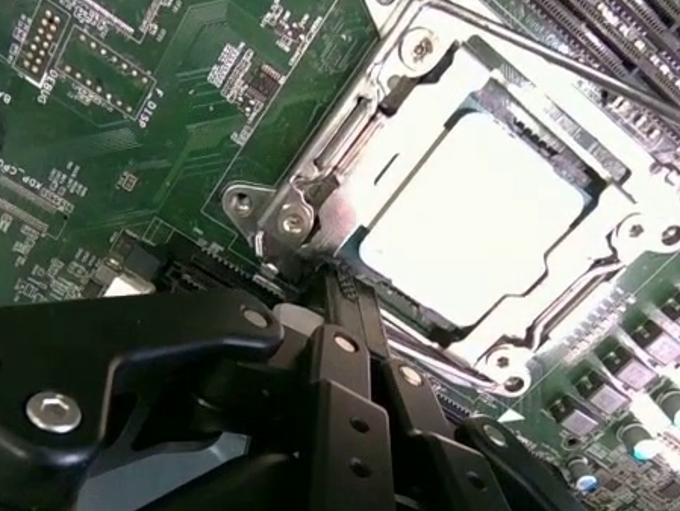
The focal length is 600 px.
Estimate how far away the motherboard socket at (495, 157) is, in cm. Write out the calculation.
Physical size: about 6.1 cm
Opposite edges: (403, 293), (555, 69)
Size in pixels = sqrt((555 - 403)^2 + (293 - 69)^2) = 271 px
Depth = focal length * physical size / size in pixels = 600 * 6.1 / 271 = 13.5 cm
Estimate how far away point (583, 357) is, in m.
0.17
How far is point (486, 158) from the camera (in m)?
0.14
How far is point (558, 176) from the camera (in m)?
0.14
